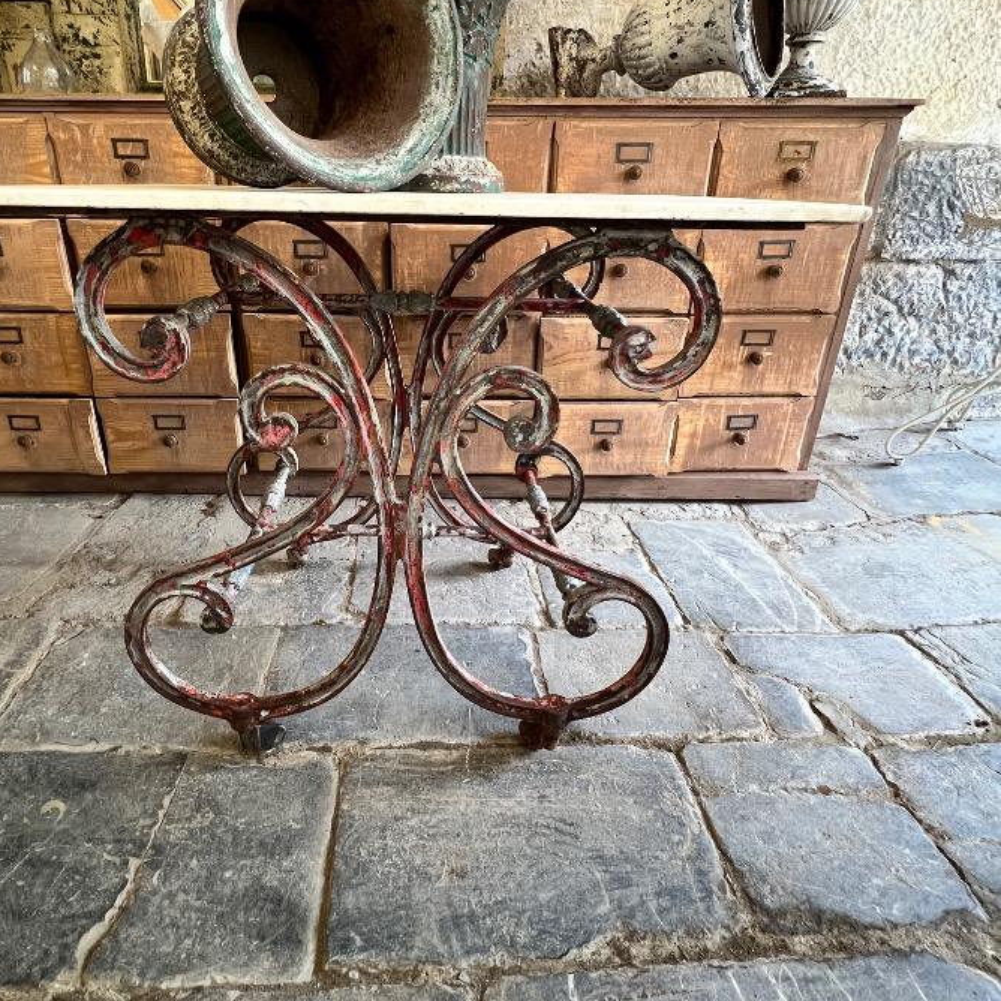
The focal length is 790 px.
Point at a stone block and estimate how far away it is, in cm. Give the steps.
Position in the image: (513, 854)
Edge pixels: (336, 866), (711, 845)
Size in the image = sqrt((711 - 336)^2 + (866 - 845)^2) = 376 px
True size ≈ 34.4 cm
Depth = focal length * true size / size in the image = 790 * 34.4 / 376 = 72.3 cm
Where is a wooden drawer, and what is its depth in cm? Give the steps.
Position in the image: (796, 159)
Edge pixels: (720, 161), (874, 156)
Size in the image = sqrt((874 - 720)^2 + (161 - 156)^2) = 154 px
True size ≈ 23.0 cm
Depth = focal length * true size / size in the image = 790 * 23.0 / 154 = 118.0 cm
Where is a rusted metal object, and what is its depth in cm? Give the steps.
Position in the image: (376, 450)
Edge pixels: (107, 364), (700, 364)
Size in the image = 700 - 107 = 593 px
True size ≈ 58.4 cm
Depth = focal length * true size / size in the image = 790 * 58.4 / 593 = 77.8 cm
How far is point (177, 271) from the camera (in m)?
1.244
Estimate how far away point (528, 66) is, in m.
1.415
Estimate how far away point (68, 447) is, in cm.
135.0
